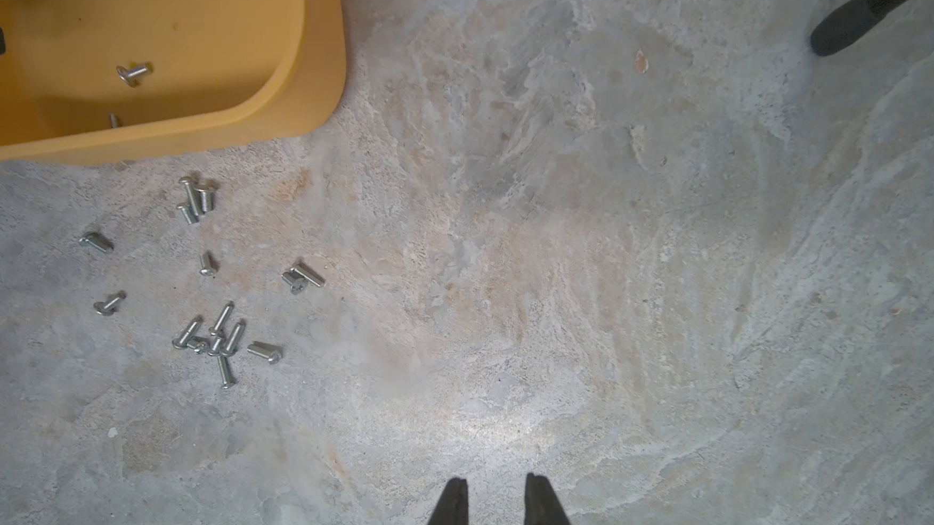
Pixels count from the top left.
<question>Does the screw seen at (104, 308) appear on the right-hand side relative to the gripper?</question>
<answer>no</answer>
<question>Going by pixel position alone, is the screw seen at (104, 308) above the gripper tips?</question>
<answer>yes</answer>
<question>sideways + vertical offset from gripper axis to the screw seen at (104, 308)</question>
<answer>left 0.291 meters, down 0.042 meters</answer>
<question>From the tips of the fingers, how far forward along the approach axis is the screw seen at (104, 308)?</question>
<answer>about 0.166 meters</answer>
